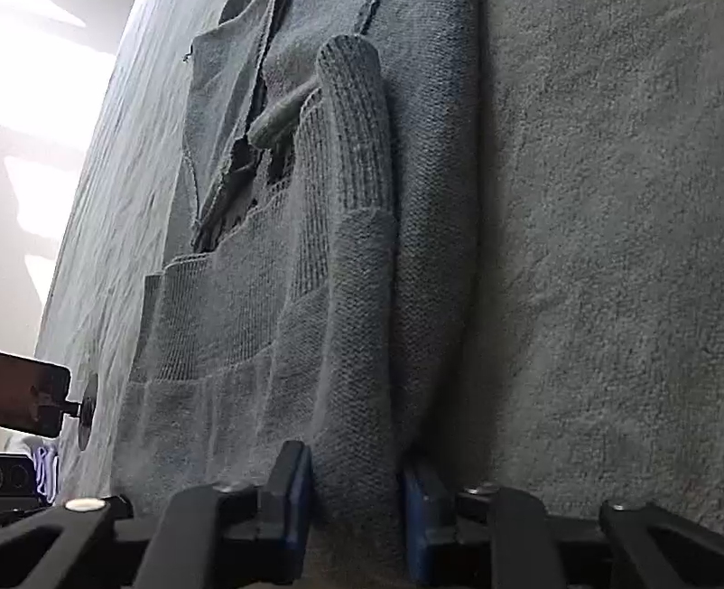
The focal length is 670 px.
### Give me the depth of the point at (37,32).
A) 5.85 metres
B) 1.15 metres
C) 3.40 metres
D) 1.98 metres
D

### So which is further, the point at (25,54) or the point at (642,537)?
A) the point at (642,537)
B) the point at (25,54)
B

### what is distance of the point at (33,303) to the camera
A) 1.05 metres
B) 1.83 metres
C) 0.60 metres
B

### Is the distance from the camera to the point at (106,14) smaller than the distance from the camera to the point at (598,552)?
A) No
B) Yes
A

